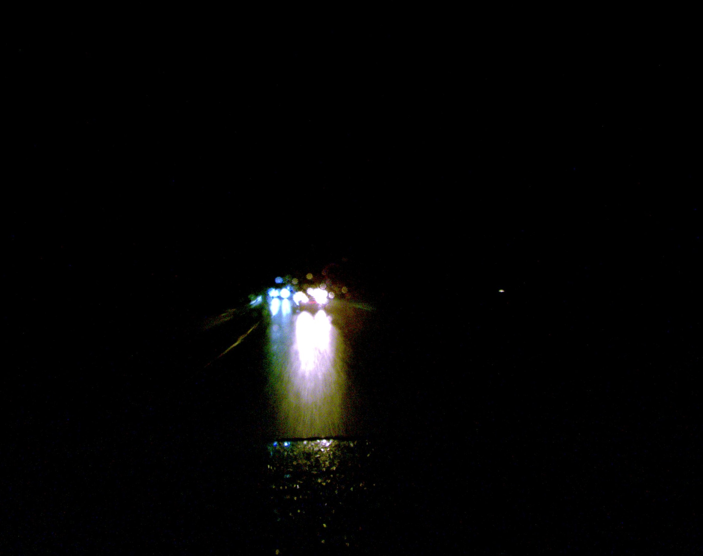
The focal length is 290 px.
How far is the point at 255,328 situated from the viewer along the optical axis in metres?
11.6

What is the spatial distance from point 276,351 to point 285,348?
384 millimetres

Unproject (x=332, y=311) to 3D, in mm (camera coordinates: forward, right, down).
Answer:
(17839, -1131, 2009)

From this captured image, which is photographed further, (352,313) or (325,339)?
(352,313)

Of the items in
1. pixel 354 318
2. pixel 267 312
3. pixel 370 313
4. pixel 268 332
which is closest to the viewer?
pixel 268 332

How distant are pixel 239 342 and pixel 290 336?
175 cm

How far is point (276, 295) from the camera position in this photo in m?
38.0

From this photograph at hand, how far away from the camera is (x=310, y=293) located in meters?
21.7

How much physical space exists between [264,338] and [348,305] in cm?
1268

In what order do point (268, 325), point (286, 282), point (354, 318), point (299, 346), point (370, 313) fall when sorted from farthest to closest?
point (286, 282), point (370, 313), point (354, 318), point (268, 325), point (299, 346)

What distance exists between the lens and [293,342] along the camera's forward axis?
885 cm

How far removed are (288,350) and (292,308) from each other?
1417 centimetres

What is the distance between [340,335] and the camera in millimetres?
9861

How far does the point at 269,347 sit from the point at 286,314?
9.06 m

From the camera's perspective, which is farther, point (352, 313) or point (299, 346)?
point (352, 313)

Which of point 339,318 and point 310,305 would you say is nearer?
point 339,318

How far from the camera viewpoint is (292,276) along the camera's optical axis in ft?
200

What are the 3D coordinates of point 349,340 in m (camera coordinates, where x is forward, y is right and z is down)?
(8.92, -0.06, 1.90)

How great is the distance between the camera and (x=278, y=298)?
38.6 metres

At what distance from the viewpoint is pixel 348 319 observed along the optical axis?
539 inches

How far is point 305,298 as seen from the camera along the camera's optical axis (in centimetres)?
1968

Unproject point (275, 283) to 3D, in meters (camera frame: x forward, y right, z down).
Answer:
(66.77, -17.33, 1.24)

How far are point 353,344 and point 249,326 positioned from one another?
5.74 metres
